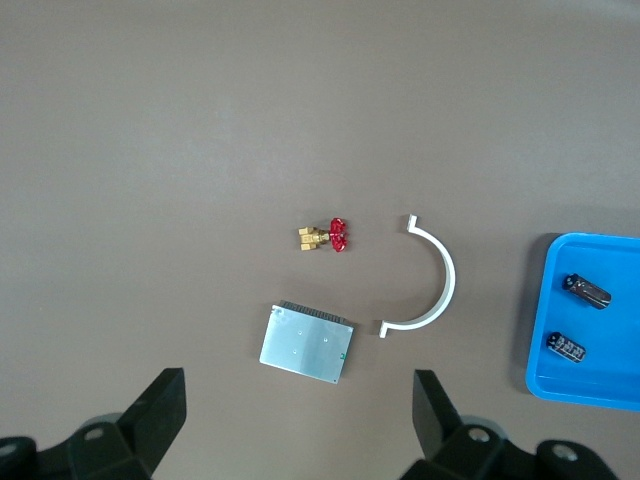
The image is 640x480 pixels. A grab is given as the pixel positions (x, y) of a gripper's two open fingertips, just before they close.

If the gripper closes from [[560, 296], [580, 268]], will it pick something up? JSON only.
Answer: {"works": true}

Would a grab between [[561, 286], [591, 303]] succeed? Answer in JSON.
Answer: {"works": false, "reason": "too_narrow"}

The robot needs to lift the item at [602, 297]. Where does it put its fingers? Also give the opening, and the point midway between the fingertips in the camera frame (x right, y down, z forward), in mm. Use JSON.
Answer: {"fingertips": [[571, 301], [590, 276]], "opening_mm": 48, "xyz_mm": [398, 69, 594]}

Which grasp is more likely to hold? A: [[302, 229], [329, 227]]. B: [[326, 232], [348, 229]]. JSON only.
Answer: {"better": "B", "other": "finger_hits_object"}

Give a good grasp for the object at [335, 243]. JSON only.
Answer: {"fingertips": [[323, 235], [351, 233]]}

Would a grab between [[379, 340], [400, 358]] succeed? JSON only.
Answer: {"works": false, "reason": "misses"}

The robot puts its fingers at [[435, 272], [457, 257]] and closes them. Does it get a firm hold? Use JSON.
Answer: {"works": true}

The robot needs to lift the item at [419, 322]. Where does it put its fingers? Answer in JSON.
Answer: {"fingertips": [[436, 285], [456, 290]]}

